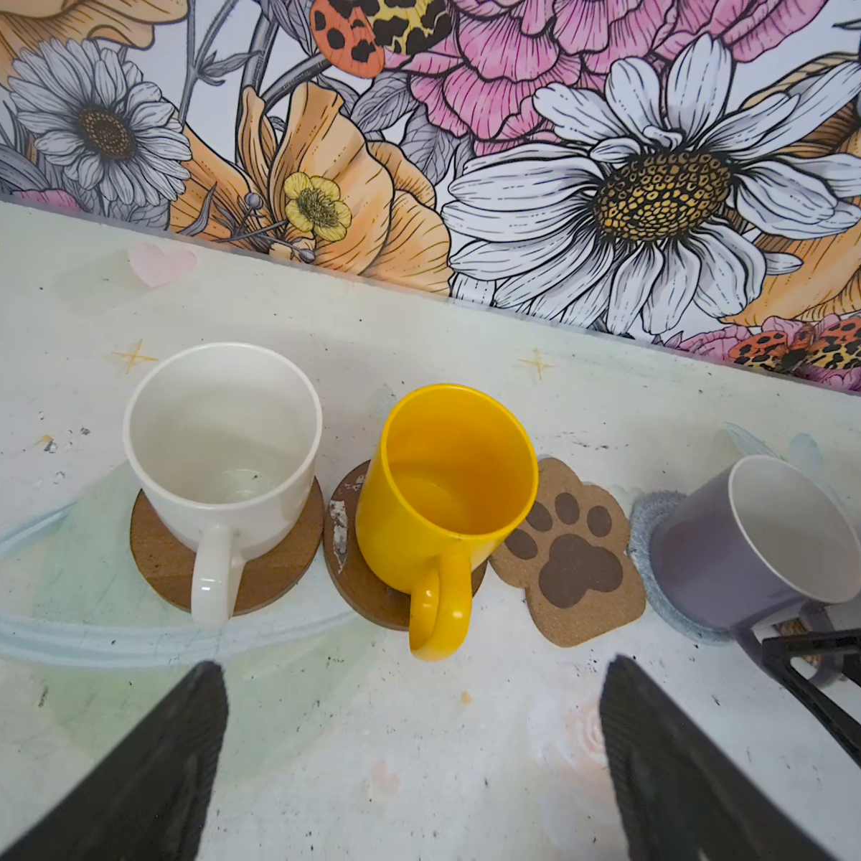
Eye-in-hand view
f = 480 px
How far ahead of the fingertips is the grey-blue coaster at (651,514), measured along the gripper's pointing direction? Report lengths in metres. Round it. Tell me briefly.
0.24 meters from the fingertips.

Which way, and how far, should the hand shift sideways to be centered on the brown disc coaster at (349,568)? Report lengths in metres. Round it. Tell me briefly.
Roughly 0.04 meters left for the brown disc coaster at (349,568).

Are the gripper fingertips closer than 0.59 meters to the paw-print coaster at (572,557)? (Y/N)
Y.

right shift needed to reach the grey-blue coaster at (651,514)? (Y/N)
Y.

Along the gripper's axis, how far is the brown disc coaster at (349,568) ahead of the jaws? Report lengths in metres. Round it. Answer in a sentence.
That'd be 0.16 meters.

